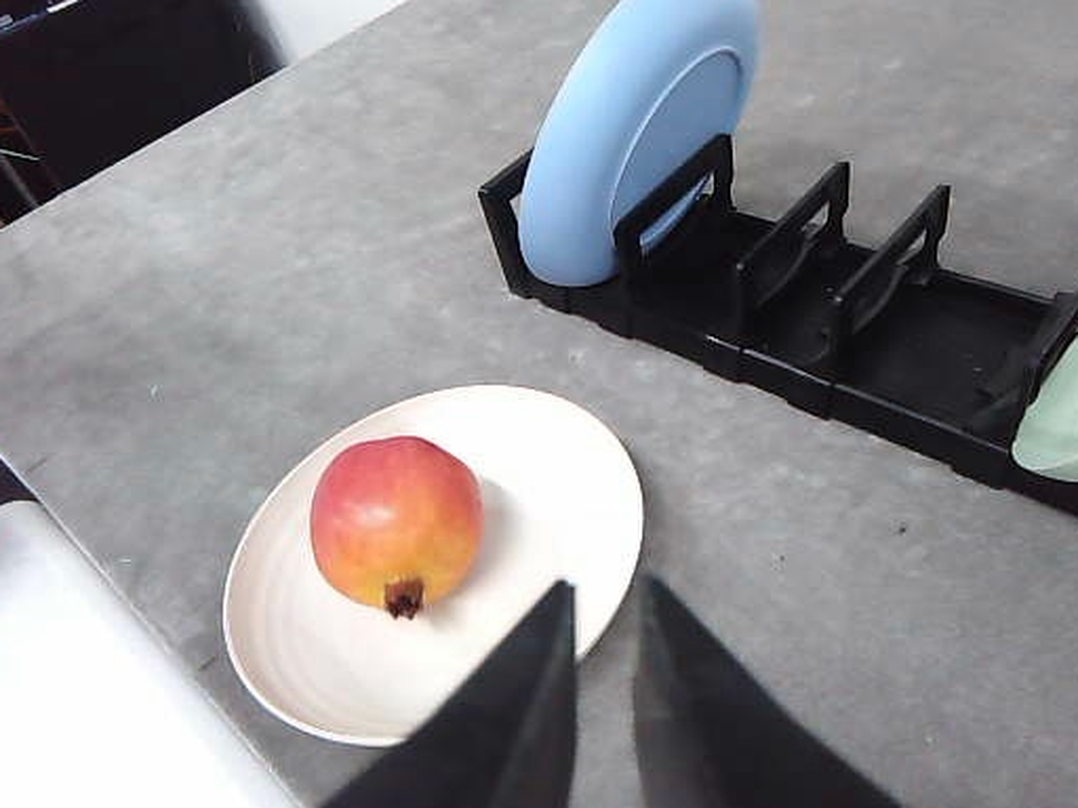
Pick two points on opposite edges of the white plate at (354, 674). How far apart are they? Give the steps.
Actual size ≈ 19.9 cm
Opposite edges: (229, 650), (630, 463)
Apparent size = √((630 − 229)² + (650 − 463)²) = 442 px
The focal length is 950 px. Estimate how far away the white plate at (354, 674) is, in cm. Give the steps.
Distance = focal length × actual size ÷ apparent size = 950 × 19.9 ÷ 442 = 42.8 cm
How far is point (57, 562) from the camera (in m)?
0.518
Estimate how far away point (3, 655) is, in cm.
48.0
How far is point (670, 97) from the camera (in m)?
0.478
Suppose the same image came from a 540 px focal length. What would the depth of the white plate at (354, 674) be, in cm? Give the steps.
Distance = focal length × actual size ÷ apparent size = 540 × 19.9 ÷ 442 = 24.3 cm
